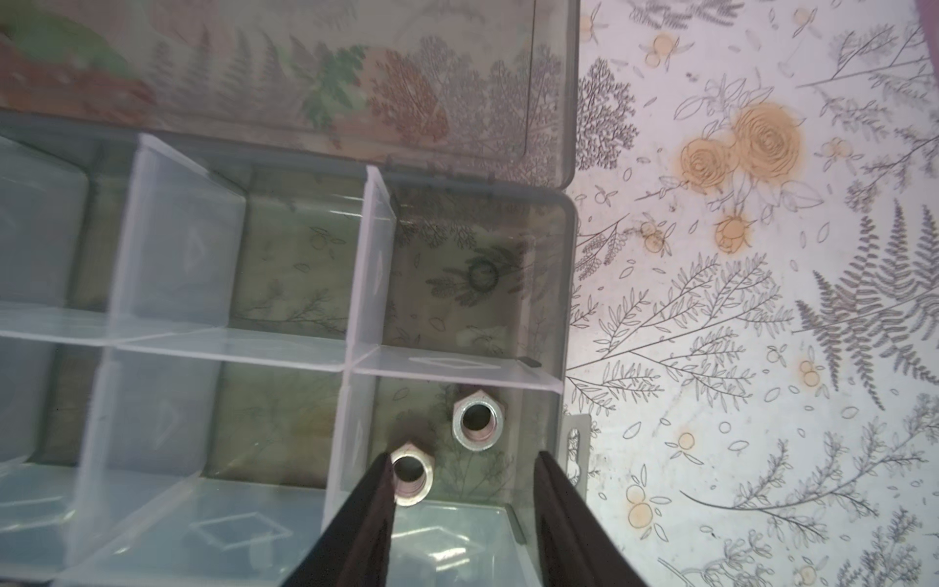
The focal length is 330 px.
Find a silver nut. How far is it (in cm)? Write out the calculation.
Location: (477, 410)
Endpoints: (455, 404), (499, 438)
Size in pixels = √((499 − 455)² + (438 − 404)²) = 56 px
True size ≈ 2.6 cm
Depth = focal length × true size ÷ size in pixels = 330 × 2.6 ÷ 56 = 15.3 cm
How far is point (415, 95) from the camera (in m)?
0.174
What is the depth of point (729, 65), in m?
0.189
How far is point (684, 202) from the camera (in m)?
0.181
